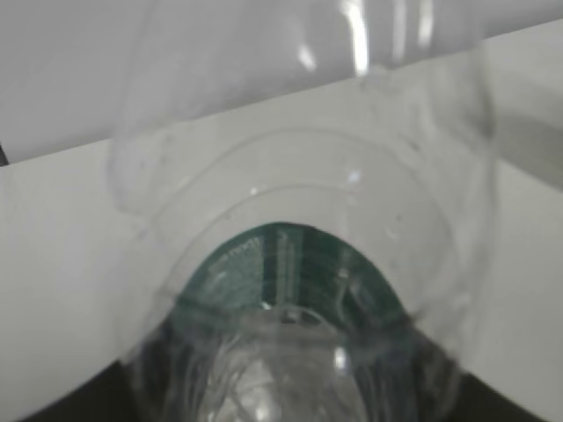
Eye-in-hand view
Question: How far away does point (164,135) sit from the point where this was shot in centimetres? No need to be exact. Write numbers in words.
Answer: twenty-nine centimetres

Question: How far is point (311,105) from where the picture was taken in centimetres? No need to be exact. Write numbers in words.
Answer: thirty-four centimetres

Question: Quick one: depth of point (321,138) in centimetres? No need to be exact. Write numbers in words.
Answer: thirty centimetres

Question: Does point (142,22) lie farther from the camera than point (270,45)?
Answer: no

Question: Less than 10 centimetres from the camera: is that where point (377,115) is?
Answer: no

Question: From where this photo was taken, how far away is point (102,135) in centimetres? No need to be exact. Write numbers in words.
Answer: twenty-nine centimetres

